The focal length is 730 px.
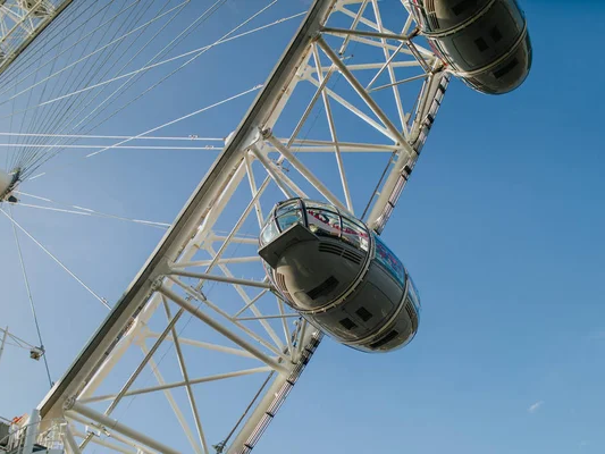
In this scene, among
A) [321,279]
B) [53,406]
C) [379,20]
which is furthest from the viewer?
[379,20]

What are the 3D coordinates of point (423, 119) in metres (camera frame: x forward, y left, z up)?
(16.92, -2.81, 2.48)

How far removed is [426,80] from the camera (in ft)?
57.4

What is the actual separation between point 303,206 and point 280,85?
347 cm

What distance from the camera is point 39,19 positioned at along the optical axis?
28477 mm

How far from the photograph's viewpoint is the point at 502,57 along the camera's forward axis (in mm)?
14265

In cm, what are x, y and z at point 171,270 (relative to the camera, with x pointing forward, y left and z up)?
(1321, 236, -79)

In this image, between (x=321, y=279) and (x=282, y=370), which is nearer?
(x=321, y=279)

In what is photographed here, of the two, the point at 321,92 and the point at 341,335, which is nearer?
the point at 341,335

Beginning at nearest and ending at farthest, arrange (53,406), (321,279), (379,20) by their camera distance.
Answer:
(321,279) < (53,406) < (379,20)

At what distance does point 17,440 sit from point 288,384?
538 cm

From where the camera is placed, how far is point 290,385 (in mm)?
15274

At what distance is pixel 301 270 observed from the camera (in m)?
10.9

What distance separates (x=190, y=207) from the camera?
13.3 metres

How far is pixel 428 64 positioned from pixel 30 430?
11.8 m

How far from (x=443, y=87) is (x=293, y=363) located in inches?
296

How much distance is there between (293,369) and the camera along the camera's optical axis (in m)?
15.3

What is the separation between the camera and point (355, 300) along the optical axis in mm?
11100

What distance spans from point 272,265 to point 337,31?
18.4 feet

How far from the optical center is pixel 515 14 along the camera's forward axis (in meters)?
13.8

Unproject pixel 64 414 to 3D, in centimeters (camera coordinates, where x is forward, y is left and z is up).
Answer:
(1322, 431, -340)

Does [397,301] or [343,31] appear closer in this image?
[397,301]

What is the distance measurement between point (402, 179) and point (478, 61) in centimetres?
308
